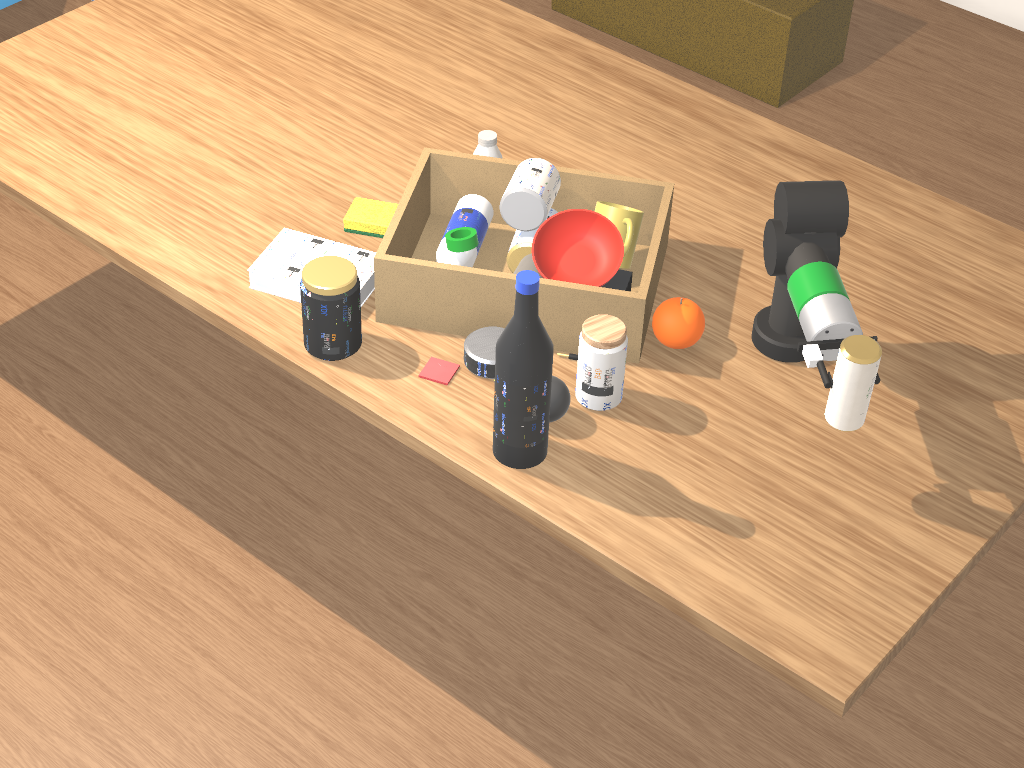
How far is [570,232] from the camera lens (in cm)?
257.1

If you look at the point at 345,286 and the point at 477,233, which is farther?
the point at 477,233

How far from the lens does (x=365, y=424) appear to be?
3397mm

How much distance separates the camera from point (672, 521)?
7.446 ft

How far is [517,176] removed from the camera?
2.608 meters

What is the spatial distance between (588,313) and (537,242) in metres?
0.150

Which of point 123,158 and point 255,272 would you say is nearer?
point 255,272

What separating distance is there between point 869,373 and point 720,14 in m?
2.314

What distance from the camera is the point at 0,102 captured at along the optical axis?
9.815ft

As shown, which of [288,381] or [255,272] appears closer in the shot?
[255,272]

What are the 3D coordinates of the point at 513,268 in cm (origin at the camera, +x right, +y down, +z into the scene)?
(0.2, -17.8, 263.1)

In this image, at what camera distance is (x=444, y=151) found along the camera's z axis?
2702 millimetres

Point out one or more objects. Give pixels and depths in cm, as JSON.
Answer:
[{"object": "can", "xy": [853, 382], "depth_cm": 218.3}, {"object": "sponge", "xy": [369, 217], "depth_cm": 272.2}]

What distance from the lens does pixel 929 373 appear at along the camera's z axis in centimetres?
251.4

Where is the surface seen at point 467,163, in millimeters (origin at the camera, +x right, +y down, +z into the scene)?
(-70, -348, 2695)

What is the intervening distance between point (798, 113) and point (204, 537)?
6.521ft

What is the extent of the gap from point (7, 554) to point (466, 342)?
1.118 m

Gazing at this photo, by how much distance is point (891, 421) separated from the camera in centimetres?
243.2
